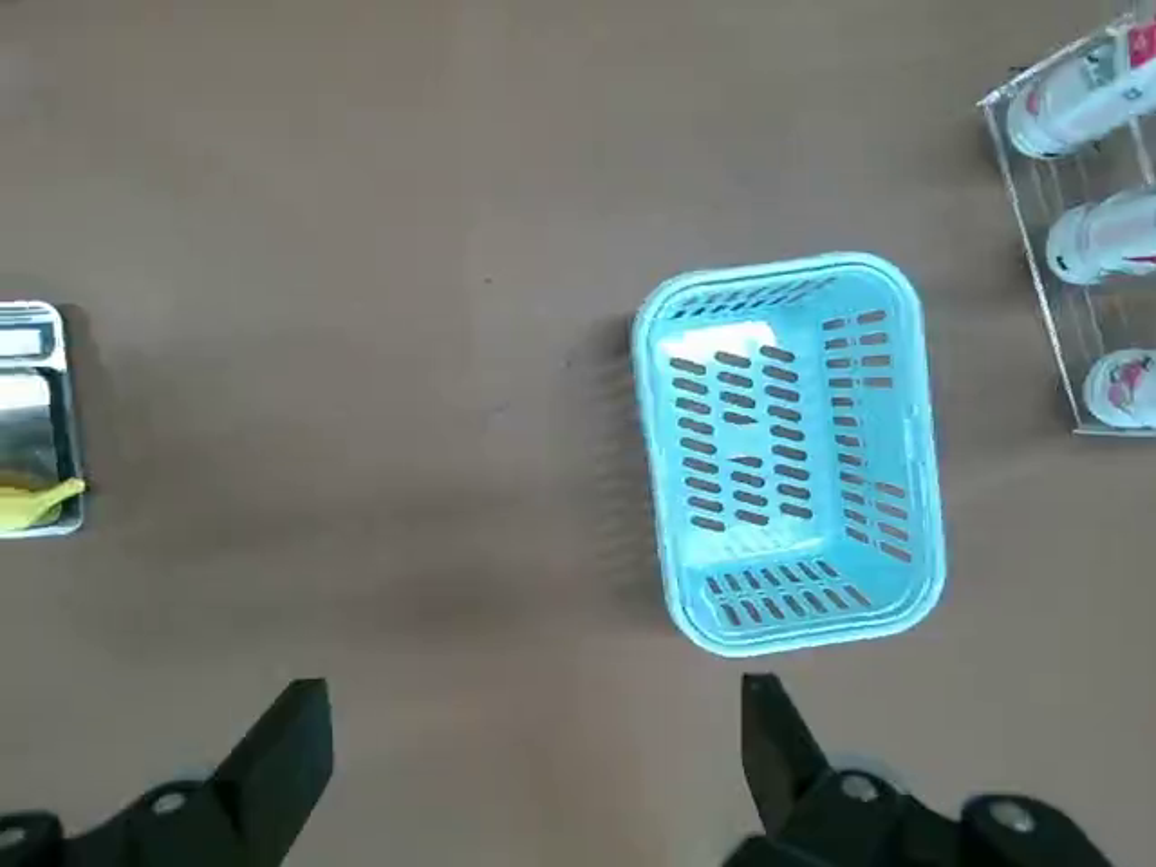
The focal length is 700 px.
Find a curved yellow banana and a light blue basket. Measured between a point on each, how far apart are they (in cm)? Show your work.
Curved yellow banana: pixel (22, 506), depth ≈ 57.9 cm
Light blue basket: pixel (784, 396), depth ≈ 63.4 cm
Gap across the image ≈ 65.8 cm
Depth gap = 63.4 - 57.9 = 5.5 cm
Total distance = sqrt(gap across the image^2 + depth gap^2) = sqrt(65.8^2 + 5.5^2) = 66.0 cm
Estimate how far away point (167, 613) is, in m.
0.642
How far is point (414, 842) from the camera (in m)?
0.663
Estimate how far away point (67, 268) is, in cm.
61.7
